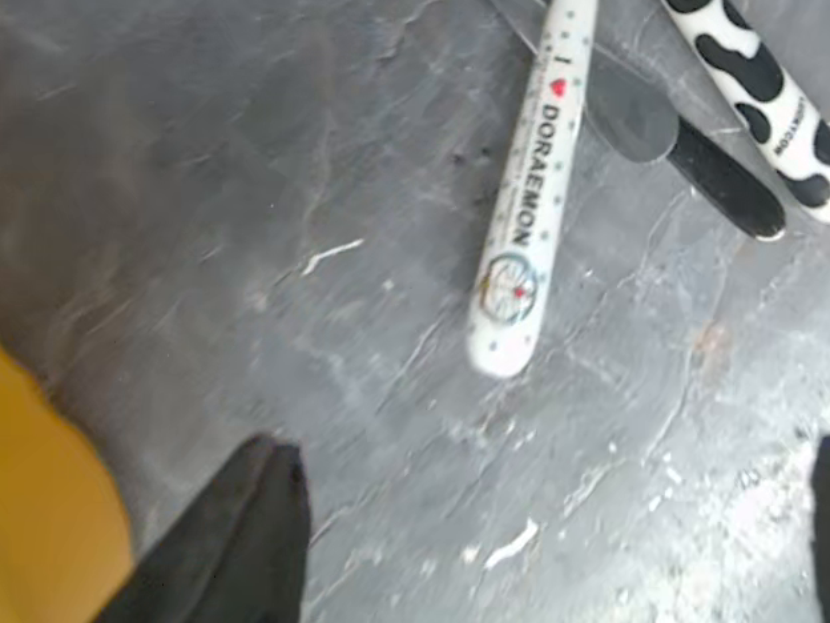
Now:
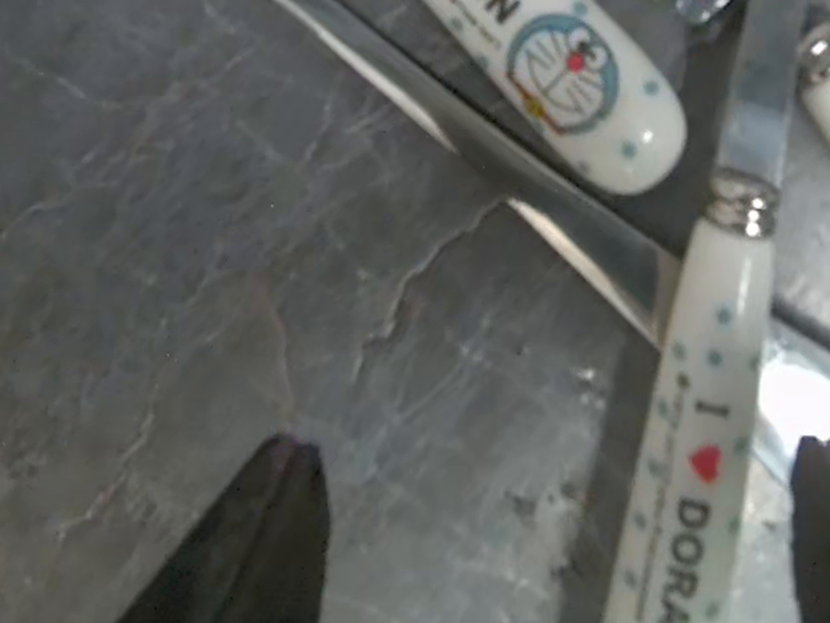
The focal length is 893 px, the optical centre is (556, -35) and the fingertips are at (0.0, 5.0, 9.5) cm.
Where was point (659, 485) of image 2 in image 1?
[534, 101]
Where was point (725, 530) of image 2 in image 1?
[567, 124]
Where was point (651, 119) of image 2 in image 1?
out of view
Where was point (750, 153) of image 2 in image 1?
out of view
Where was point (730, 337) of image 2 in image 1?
[573, 26]
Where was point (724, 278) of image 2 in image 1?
out of view
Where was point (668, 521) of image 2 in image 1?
[537, 117]
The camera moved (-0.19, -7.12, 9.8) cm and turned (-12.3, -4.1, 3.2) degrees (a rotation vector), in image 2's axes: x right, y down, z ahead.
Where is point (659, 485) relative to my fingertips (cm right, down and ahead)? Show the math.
Match in image 1: (534, 101)
Lens distortion: small
Corrected for the turn = (534, 101) rotated by (12.3, 4.1, -3.2) degrees = (600, -93)
Disparity in y = -93 − 485 = -578 px
Pixels from centre = -93 − (-35) = -58 px
Depth = (focal length × move down − pixels from centre × move ahead) / disparity = (893 × (-7.12) − (-58) × 9.8) / (-578) = (-6358.16 − (-568.4)) / (-578) = -5789.76 / (-578) = 10.0 cm
Right of the camera ≈ 1.2 cm
Down from the camera ≈ 5.5 cm
From the fingertips = (right, down, depth) − fingertips = (1.2, 5.5, 10.0) − (0.0, 5.0, 9.5) = (1.2, 0.5, 0.5) cm
Between the fingers? yes
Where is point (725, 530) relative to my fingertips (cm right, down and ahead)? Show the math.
Match in image 1: (567, 124)
Lens distortion: small
Corrected for the turn = (567, 124) rotated by (12.3, 4.1, -3.2) degrees = (634, -72)
Disparity in y = -72 − 530 = -602 px
Pixels from centre = -72 − (-35) = -37 px
Depth = (focal length × move down − pixels from centre × move ahead) / disparity = (893 × (-7.12) − (-37) × 9.8) / (-602) = (-6358.16 − (-362.6)) / (-602) = -5995.56 / (-602) = 10.0 cm
Right of the camera ≈ 1.9 cm
Down from the camera ≈ 5.9 cm
From the fingertips = (right, down, depth) − fingertips = (1.9, 5.9, 10.0) − (0.0, 5.0, 9.5) = (1.9, 0.9, 0.5) cm
Between the fingers? yes
